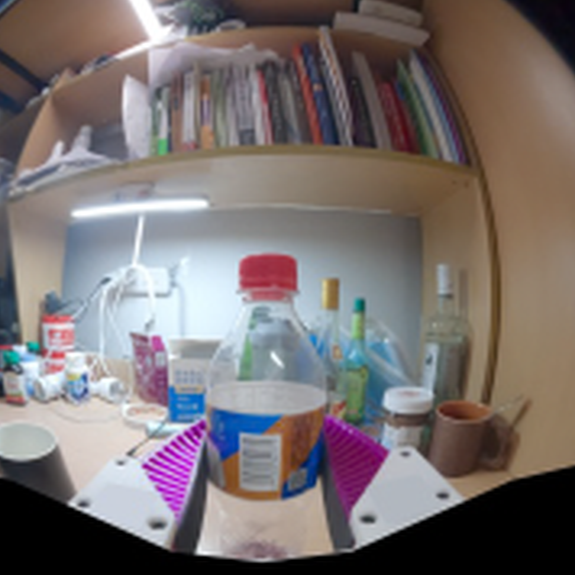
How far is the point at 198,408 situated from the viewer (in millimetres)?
491

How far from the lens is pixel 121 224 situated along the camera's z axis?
745 mm

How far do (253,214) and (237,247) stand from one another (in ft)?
0.340

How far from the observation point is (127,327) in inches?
29.12

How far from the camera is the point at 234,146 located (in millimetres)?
396

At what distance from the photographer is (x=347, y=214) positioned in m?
0.773

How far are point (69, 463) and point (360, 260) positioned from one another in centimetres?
79.1

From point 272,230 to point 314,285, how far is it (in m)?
0.190

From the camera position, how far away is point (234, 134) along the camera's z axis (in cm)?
44.9

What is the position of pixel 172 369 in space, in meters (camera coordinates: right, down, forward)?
(-0.213, 0.153, 0.482)

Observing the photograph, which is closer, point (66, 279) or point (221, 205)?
point (221, 205)

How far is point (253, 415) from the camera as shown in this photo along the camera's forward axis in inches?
3.66

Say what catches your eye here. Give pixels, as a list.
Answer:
- clear water bottle (266, 398)

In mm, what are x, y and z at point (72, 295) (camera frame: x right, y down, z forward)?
(-687, 15, 715)

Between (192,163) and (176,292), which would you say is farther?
(176,292)

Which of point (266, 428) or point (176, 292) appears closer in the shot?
point (266, 428)

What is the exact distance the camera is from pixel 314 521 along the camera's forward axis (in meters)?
0.225
